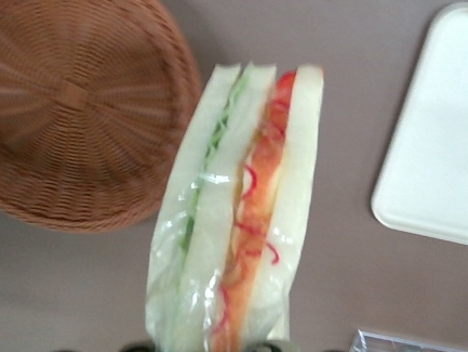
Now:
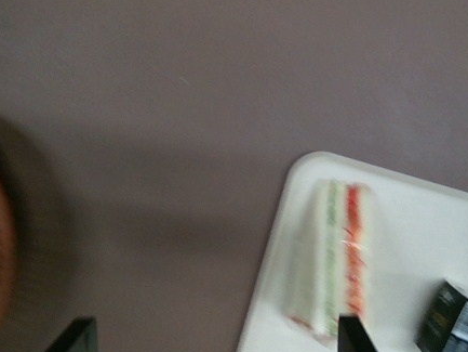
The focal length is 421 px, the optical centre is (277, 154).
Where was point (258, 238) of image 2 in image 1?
[396, 87]
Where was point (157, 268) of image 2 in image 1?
hidden
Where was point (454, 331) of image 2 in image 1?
out of view
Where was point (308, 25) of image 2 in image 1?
out of view
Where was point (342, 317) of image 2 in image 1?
on the gripper
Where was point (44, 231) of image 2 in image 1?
hidden
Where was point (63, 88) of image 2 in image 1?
out of view
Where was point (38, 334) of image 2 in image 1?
hidden
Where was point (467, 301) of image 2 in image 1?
out of view
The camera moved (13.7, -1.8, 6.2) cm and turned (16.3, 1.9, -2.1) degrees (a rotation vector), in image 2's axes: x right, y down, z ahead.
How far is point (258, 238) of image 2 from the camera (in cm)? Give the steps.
Same point in image 1: (396, 87)
Lens distortion: small
Corrected for the turn = (396, 87) rotated by (-16.3, -1.9, 2.1) degrees = (381, 212)
Parallax in x = 381 − 258 = 123 px
Pixels from centre = 381 − 277 = 104 px
Depth = (focal length × move right − pixels from centre × move ahead) / parallax = (421 × 13.7 − 104 × 6.2) / 123 = (5767.7 − 644.8) / 123 = 5122.9 / 123 = 41.6 cm
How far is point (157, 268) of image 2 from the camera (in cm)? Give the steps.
Same point in image 1: hidden, so can't triangulate
Depth by eye ≈ 41.3 cm
